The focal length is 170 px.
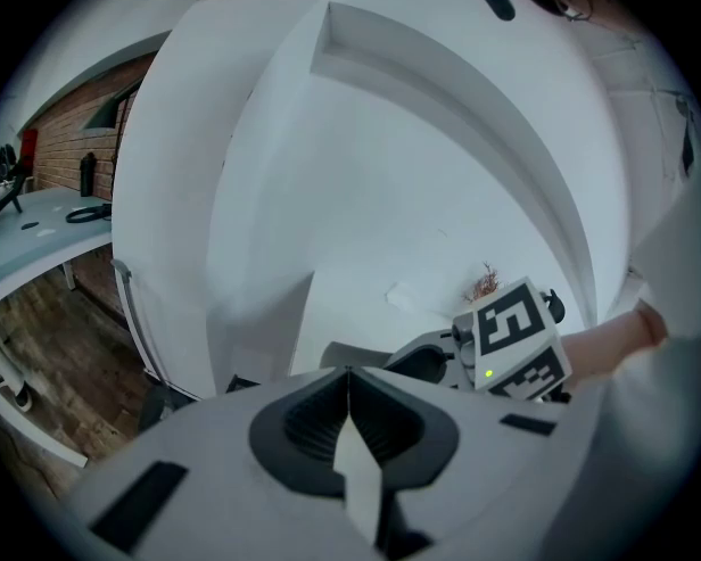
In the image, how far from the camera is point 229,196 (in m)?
0.301

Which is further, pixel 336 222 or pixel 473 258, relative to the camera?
pixel 473 258

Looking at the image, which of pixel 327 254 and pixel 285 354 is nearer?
pixel 327 254

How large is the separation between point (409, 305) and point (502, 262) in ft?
1.549

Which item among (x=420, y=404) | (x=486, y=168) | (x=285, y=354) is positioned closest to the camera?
(x=420, y=404)

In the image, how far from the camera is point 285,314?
23.27 inches

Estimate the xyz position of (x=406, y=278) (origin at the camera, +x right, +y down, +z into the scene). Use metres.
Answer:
(0.195, -0.008, 0.577)

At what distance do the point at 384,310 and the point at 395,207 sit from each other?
307 mm

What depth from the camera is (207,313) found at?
360mm

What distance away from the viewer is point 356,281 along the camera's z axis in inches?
22.26

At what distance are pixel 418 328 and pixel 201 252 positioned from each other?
0.575m

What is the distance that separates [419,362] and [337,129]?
55.8cm

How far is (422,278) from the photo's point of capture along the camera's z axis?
0.583m

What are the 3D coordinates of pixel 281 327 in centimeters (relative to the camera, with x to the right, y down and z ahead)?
(-26.0, 17.6, 61.0)

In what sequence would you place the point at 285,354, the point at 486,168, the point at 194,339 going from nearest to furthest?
the point at 194,339 → the point at 486,168 → the point at 285,354

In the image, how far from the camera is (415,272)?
572mm

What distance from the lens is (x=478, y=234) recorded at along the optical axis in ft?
1.757

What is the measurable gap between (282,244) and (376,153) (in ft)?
1.237

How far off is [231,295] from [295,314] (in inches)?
8.85

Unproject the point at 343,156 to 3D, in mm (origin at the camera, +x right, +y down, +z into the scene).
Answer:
(-20, -339, 411)

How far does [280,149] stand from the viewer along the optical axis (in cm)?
38.4

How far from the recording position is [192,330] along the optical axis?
0.365 meters

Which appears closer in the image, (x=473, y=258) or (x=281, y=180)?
(x=281, y=180)
